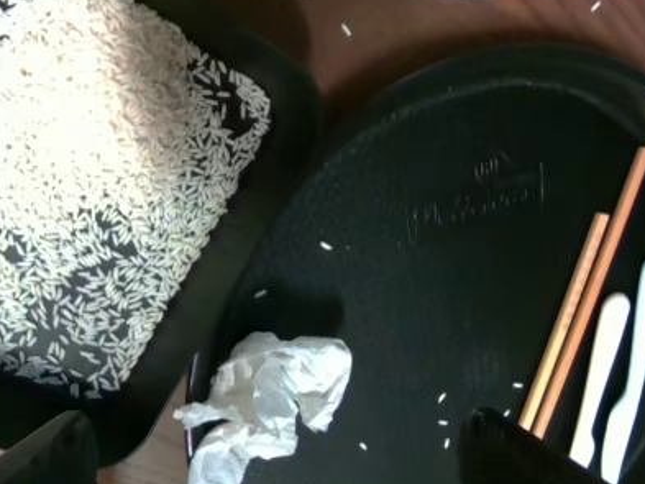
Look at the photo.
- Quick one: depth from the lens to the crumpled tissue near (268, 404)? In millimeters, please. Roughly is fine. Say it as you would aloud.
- Two hundred thirty-two millimetres
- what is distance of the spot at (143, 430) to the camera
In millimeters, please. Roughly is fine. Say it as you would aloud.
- Two hundred fifteen millimetres
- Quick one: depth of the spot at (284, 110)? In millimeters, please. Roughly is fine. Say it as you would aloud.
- Two hundred forty-four millimetres
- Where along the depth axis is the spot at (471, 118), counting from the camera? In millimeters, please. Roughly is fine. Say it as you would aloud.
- Two hundred eighty-two millimetres
